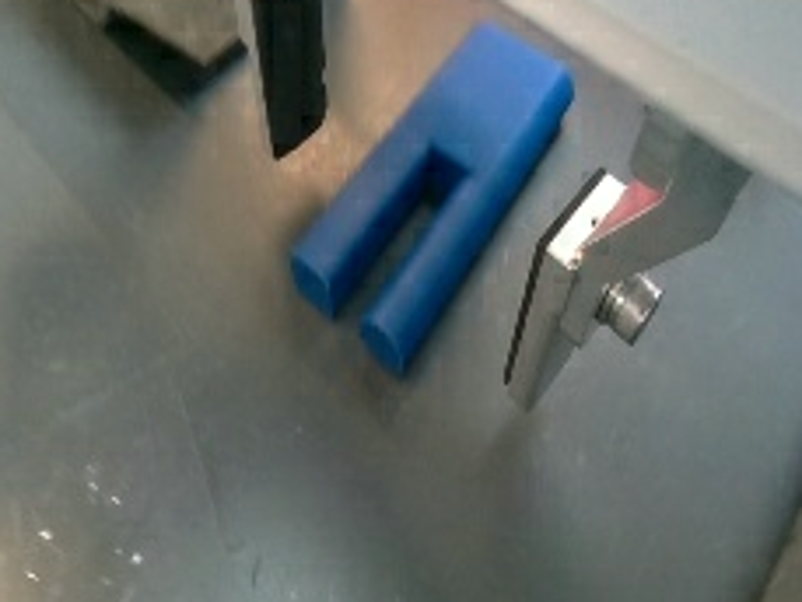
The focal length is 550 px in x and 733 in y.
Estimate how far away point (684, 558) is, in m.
0.130
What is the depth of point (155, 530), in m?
0.134
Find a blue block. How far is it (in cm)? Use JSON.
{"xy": [474, 138], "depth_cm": 16.7}
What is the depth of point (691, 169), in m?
0.084
